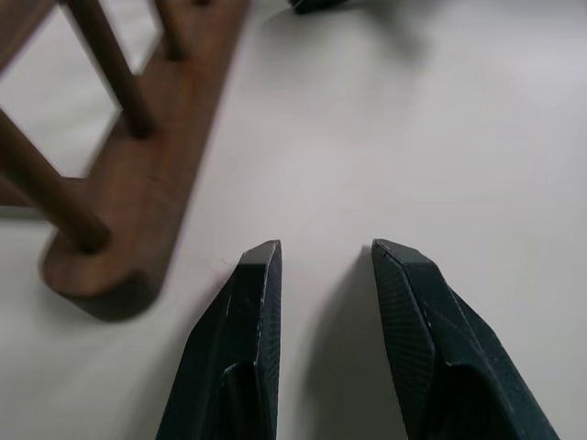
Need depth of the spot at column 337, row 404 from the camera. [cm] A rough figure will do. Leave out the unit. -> 8
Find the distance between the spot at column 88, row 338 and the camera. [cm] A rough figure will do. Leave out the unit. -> 9
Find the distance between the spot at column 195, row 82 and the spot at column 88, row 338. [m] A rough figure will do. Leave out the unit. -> 0.10
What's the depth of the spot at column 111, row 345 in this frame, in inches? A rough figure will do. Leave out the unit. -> 4
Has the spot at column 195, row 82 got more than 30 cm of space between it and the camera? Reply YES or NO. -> NO
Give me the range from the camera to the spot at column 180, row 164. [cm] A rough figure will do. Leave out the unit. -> 12
